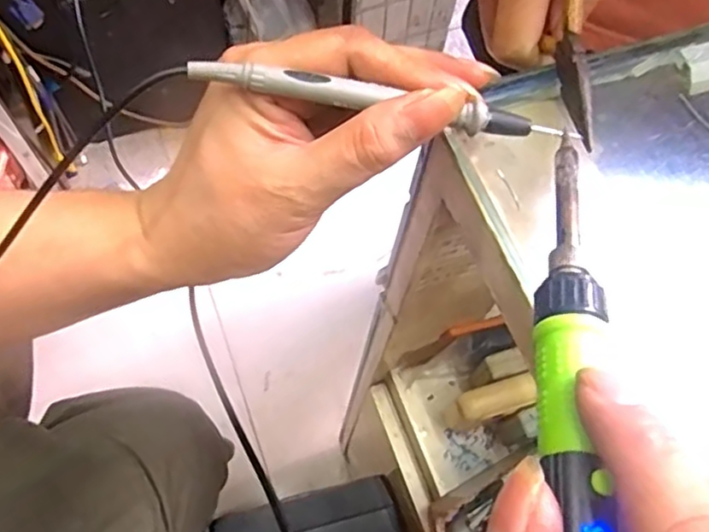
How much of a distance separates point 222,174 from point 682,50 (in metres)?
0.216

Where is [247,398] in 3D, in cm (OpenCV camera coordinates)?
(-18.4, 22.6, 111.4)

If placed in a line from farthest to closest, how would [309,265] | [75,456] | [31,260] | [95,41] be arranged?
[309,265]
[95,41]
[75,456]
[31,260]

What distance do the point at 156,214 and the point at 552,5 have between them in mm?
199

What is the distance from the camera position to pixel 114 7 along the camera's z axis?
102.9 cm

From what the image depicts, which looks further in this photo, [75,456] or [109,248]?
[75,456]

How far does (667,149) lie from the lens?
27.2 cm

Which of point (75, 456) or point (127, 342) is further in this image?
point (127, 342)

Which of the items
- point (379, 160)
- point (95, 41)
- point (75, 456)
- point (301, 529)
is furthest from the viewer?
point (95, 41)

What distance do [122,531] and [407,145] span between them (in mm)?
370

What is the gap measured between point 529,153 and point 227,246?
0.434 feet

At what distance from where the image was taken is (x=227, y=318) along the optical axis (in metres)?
1.201

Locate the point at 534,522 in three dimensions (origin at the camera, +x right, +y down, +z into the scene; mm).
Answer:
(41, 59, 153)

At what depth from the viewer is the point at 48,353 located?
111.9 cm

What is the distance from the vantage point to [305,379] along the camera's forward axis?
1.135m

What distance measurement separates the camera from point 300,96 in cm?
24.1

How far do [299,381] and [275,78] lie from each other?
37.03 inches

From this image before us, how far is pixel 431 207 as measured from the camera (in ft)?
1.070

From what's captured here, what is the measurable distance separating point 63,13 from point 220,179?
0.917 m

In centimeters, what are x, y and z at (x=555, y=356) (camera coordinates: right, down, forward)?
(5.6, 2.5, 18.5)

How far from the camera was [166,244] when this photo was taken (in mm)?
266

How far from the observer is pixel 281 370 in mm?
1137
